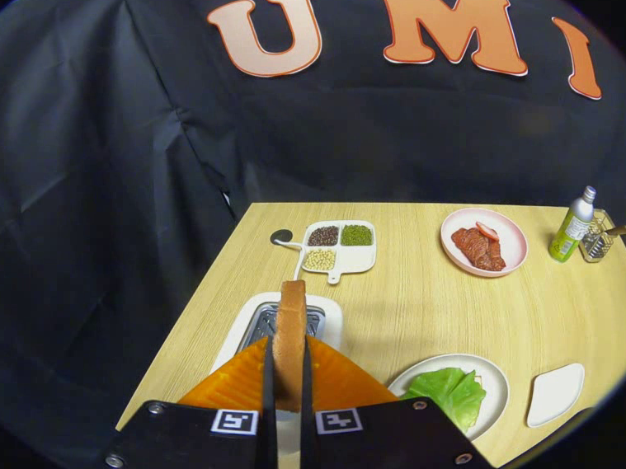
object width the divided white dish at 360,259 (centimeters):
14.8
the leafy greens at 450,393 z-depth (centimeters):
25.0
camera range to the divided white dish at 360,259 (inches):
20.0
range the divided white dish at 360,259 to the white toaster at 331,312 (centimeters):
26.5
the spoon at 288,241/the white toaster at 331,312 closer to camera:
white toaster
